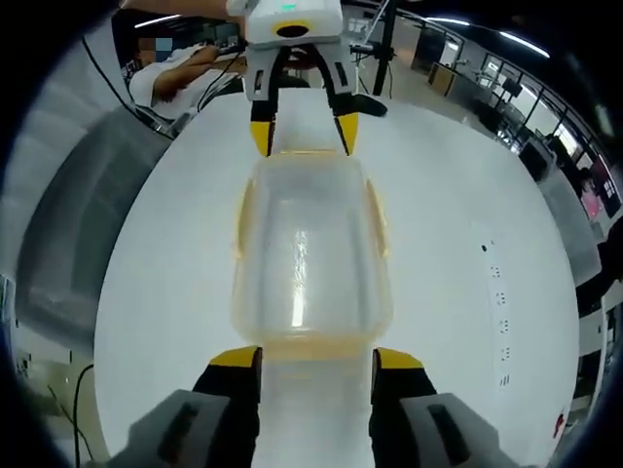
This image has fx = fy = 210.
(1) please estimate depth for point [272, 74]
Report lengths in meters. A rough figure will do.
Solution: The camera is 0.14 m from point [272, 74].
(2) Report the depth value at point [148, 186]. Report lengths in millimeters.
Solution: Estimated at 274 mm.
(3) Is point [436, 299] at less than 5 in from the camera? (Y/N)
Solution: N.
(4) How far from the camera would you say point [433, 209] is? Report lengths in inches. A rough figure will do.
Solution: About 10 in from the camera.
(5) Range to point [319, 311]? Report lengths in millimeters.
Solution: About 194 mm from the camera.
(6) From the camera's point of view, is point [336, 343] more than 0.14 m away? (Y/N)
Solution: Y.
